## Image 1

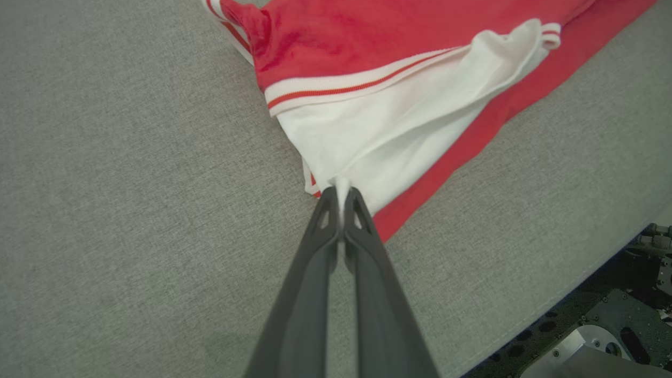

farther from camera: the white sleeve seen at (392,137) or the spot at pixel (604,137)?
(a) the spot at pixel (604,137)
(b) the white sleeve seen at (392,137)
(a)
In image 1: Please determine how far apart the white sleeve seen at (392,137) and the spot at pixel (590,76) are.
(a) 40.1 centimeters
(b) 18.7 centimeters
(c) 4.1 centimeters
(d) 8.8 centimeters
(b)
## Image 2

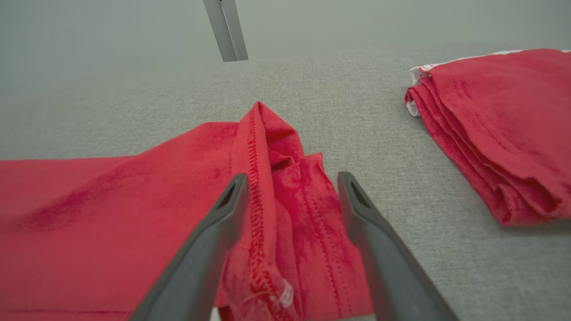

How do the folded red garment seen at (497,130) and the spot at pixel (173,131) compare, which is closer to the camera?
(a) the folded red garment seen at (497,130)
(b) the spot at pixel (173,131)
(a)
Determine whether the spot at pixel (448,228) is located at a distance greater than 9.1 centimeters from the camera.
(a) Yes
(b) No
(a)
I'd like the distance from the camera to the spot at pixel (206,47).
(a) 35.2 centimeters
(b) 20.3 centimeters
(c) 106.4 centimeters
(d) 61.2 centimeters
(d)
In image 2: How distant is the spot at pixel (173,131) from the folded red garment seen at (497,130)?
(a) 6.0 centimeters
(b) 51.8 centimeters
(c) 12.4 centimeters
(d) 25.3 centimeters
(d)
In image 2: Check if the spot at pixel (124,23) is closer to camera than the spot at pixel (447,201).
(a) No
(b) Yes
(a)
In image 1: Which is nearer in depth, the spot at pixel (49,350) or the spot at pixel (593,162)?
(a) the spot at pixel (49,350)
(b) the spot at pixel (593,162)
(a)
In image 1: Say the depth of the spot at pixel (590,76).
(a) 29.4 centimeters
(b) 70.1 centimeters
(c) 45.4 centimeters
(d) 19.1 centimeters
(d)
